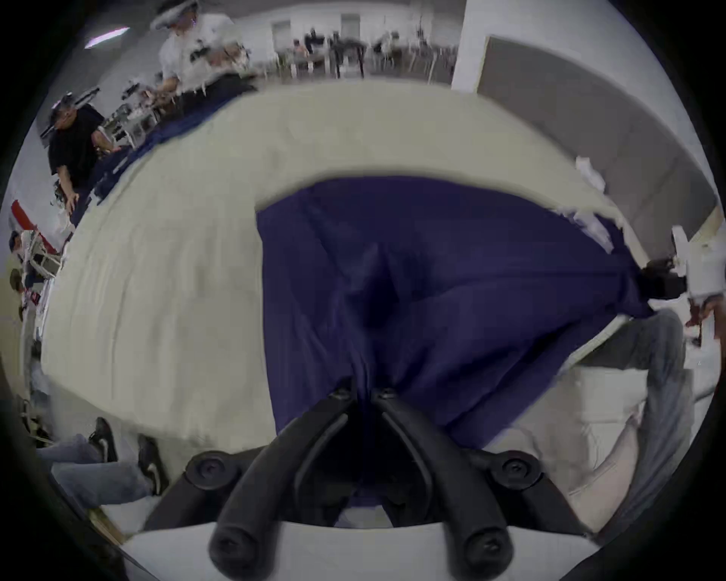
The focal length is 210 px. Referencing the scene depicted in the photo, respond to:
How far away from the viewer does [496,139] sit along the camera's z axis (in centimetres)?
34.6

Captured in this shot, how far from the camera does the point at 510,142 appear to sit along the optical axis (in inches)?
13.87

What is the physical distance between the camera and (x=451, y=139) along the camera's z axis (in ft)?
1.03

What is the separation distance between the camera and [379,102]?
0.40m

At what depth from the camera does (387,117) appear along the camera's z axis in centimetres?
34.5

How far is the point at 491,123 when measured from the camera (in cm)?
40.6

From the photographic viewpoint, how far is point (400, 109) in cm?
37.7

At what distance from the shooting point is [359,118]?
33.8cm
